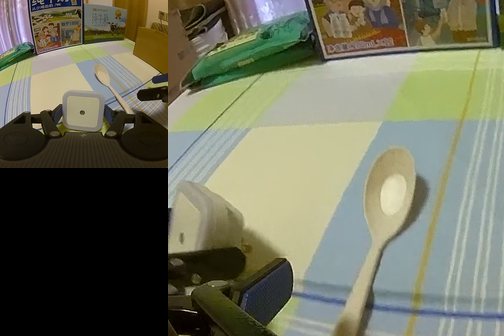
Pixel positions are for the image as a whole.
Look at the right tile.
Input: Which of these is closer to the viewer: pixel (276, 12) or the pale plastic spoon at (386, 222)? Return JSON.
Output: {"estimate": "pale plastic spoon at (386, 222)"}
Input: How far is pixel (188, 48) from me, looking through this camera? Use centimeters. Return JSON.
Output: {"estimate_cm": 125.1}
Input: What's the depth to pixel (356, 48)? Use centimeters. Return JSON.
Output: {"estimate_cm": 44.9}
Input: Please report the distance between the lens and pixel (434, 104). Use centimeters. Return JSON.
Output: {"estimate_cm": 32.7}
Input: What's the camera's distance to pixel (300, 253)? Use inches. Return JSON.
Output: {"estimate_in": 9.4}
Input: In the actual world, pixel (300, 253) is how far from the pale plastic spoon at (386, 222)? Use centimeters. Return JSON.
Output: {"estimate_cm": 6.0}
